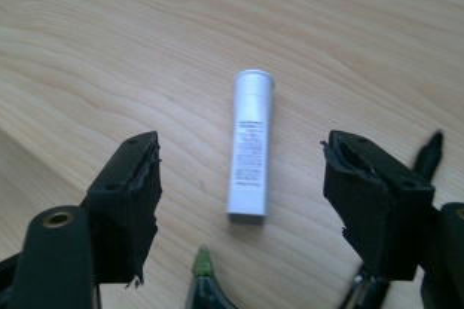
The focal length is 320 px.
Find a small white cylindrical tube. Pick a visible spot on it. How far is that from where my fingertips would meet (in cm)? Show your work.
Where the fingertips would meet: at (240, 149), depth ≈ 11.2 cm
Small white cylindrical tube: at (250, 146), depth ≈ 17.3 cm
Ahead = object depth − fingertip depth = 17.3 − 11.2 = 6.1 cm
Right of the fingertips ≈ 1.0 cm
Down from the fingertips ≈ 0.2 cm
Total distance = √(ahead² + right² + down²) = √(6.1² + 1.0² + 0.2²) = 6.2 cm
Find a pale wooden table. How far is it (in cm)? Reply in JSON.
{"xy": [347, 20], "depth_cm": 25.5}
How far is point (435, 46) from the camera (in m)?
0.23
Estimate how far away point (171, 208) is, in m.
0.18
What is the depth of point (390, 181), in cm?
7.1
